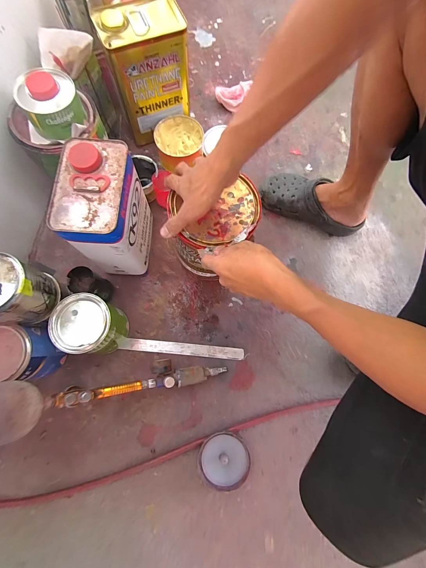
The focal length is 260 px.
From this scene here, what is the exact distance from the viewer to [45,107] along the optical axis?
1.493 feet

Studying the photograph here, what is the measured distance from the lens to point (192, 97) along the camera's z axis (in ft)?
2.550

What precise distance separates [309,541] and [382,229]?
2.382 feet

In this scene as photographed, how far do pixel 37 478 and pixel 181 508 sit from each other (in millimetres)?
299

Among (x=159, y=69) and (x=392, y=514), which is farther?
(x=159, y=69)

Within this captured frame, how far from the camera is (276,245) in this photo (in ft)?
2.232

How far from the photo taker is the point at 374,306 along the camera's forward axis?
0.643 metres

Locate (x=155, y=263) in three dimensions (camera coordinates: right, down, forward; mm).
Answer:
(-142, -51, 649)

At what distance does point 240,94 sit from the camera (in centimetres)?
72.7

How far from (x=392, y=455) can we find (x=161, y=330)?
460 mm

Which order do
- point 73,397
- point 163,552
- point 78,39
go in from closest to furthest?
point 73,397 < point 163,552 < point 78,39

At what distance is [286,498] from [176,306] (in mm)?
463

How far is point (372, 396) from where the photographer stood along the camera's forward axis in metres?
0.347

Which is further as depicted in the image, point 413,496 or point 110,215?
point 110,215

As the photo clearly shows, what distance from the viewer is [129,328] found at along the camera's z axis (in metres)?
0.608

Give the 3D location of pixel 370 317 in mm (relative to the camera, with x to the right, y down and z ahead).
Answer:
(173, 37, 288)

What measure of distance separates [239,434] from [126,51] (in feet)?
2.629

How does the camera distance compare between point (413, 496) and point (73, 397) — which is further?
point (73, 397)

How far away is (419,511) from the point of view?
0.902 feet

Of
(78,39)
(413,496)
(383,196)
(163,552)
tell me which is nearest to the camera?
(413,496)

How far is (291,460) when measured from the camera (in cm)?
56.5

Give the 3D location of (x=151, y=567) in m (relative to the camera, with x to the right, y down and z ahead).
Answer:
(-0.119, 0.549, 0.508)

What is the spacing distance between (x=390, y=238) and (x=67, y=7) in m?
0.918
